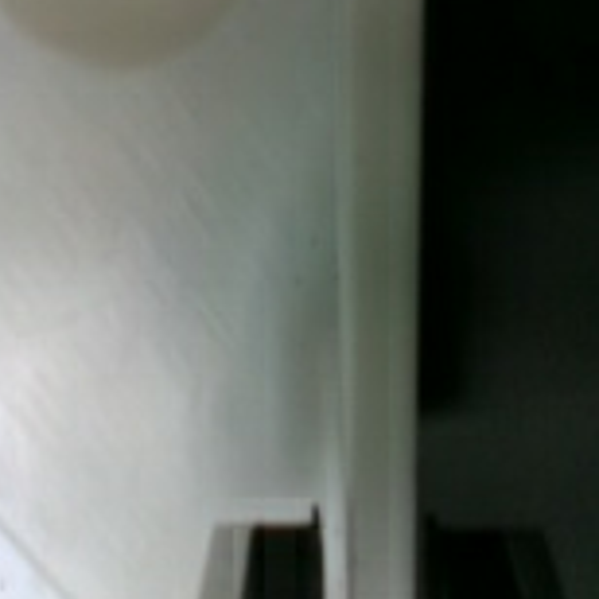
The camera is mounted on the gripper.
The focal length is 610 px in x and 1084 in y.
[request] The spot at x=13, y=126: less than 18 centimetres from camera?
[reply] yes
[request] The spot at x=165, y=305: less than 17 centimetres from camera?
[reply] yes
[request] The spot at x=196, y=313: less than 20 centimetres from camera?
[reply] yes
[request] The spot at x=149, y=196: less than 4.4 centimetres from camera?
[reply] no
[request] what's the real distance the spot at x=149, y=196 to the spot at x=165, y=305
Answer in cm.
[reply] 1.1
